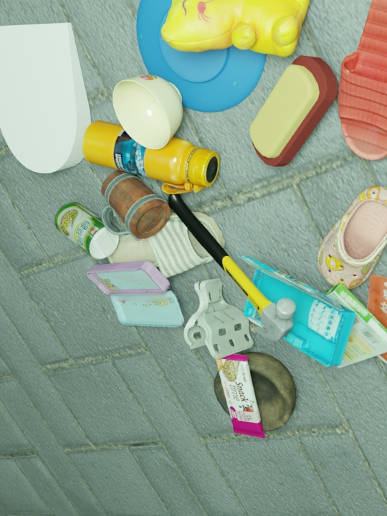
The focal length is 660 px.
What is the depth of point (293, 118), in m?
0.935
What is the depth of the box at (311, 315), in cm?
105.8
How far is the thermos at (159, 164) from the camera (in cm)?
111.4
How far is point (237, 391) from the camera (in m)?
1.229
